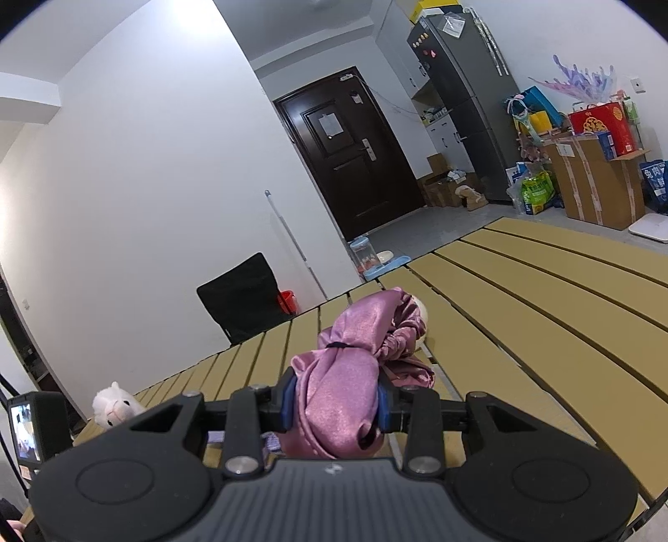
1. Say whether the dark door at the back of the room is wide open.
No, the dark door is closed.
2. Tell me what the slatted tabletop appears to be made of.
It seems to be made of tan-painted slats, possibly wood or metal.
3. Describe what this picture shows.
A black gripper holds a shiny pink fabric item over a tan slatted table in a white-walled room with a dark door, a grey fridge and a pile of boxes and bags.
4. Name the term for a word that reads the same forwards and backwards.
A palindrome
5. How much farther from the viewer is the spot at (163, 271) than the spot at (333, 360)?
About 161 cm
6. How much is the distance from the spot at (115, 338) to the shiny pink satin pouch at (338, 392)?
About 240 cm
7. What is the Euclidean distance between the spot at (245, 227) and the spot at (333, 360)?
About 171 cm
